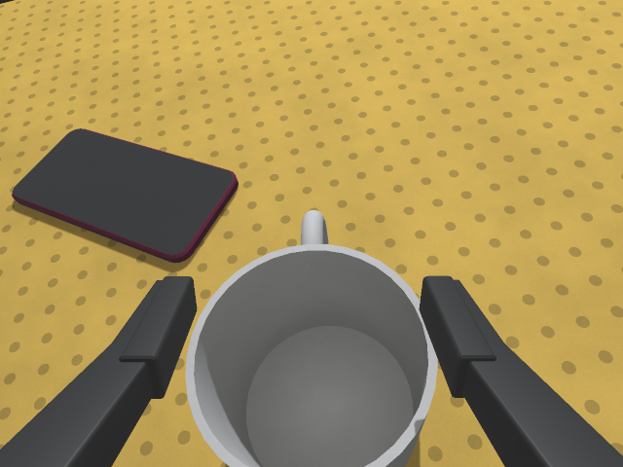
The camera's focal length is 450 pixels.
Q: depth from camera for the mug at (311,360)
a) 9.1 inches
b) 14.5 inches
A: a) 9.1 inches
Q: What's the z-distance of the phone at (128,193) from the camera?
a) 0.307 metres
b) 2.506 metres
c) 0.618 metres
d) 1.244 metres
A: a) 0.307 metres
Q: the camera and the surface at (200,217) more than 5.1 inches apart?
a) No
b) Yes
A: b) Yes
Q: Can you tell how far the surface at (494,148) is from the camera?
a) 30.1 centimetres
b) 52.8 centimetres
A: a) 30.1 centimetres
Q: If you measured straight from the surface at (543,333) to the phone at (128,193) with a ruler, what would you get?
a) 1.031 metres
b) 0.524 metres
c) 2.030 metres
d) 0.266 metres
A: d) 0.266 metres
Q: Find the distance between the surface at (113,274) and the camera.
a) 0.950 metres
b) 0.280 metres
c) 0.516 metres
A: b) 0.280 metres
